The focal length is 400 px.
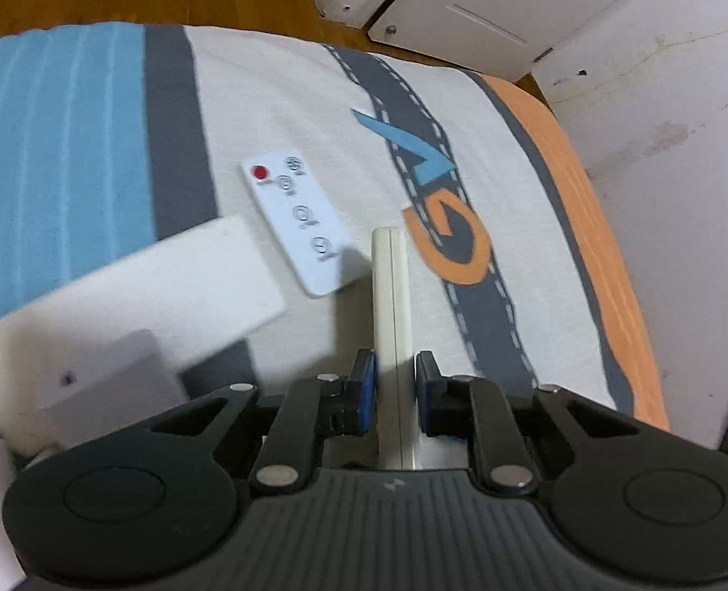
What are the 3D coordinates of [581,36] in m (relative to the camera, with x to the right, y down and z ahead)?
(0.863, -1.032, 1.179)

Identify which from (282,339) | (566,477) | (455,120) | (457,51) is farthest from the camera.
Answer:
(457,51)

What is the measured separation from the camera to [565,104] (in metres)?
1.356

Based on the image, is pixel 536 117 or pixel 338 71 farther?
pixel 536 117

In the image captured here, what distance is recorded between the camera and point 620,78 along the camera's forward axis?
3.713 ft

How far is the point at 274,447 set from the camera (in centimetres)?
7.2

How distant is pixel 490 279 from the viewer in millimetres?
261

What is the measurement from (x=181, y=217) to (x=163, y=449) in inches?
5.07

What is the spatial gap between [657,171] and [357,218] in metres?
1.470

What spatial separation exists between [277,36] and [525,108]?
0.322m

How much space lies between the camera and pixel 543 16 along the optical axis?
1059mm

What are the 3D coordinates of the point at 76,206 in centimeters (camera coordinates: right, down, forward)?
(-12.9, -3.7, 14.1)

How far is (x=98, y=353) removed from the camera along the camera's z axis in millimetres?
121

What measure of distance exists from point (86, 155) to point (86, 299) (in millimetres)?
78

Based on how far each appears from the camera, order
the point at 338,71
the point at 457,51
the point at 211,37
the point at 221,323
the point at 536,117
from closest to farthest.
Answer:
the point at 221,323
the point at 211,37
the point at 338,71
the point at 536,117
the point at 457,51

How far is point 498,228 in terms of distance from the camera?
28.5 centimetres

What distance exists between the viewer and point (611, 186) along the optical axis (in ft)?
4.268

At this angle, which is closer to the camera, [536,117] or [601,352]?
[601,352]

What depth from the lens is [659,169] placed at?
3.671 ft

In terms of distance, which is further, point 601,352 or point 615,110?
point 615,110

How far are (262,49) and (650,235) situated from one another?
1.513 meters

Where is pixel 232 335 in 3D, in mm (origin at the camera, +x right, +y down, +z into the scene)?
(-52, 16, 153)

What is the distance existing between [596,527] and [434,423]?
69 millimetres
